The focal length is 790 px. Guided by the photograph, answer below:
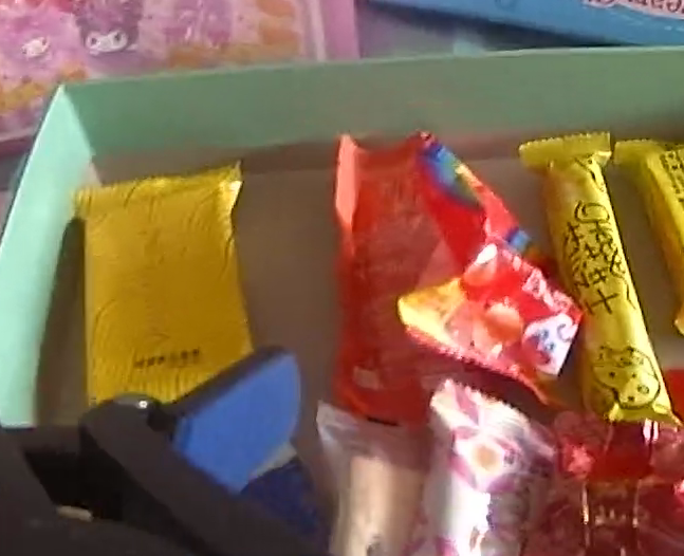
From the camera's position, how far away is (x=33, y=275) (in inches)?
11.01

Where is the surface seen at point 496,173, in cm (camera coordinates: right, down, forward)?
(6.4, -4.3, 32.2)

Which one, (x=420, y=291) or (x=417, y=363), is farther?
(x=417, y=363)

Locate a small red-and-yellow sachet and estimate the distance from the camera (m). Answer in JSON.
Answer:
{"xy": [499, 317], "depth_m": 0.234}

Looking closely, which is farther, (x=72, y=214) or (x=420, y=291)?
(x=72, y=214)

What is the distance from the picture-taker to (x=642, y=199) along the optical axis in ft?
0.989

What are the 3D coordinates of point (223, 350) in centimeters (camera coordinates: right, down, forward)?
(-4.1, 2.5, 26.6)

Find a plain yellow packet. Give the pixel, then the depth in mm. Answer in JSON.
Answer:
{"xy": [161, 280], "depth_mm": 286}

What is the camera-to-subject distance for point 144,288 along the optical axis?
0.285 m

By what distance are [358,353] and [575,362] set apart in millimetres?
74

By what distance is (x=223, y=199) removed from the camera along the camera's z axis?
1.012ft

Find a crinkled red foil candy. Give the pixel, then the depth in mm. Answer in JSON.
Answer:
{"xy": [630, 492], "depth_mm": 200}

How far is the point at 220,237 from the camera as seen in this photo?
0.971ft

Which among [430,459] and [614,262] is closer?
[430,459]

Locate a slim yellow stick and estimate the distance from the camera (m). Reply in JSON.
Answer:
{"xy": [604, 291], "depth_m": 0.259}

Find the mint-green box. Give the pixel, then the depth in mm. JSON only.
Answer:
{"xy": [430, 87], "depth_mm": 302}

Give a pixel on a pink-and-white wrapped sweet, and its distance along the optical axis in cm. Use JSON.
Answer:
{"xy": [478, 481], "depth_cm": 22.1}

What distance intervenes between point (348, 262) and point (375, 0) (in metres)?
0.173

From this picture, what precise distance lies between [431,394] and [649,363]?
0.237 ft

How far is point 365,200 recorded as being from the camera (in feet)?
1.021

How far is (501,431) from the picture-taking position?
0.235 metres

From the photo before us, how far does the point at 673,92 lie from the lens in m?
0.299

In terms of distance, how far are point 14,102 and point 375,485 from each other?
0.247 meters
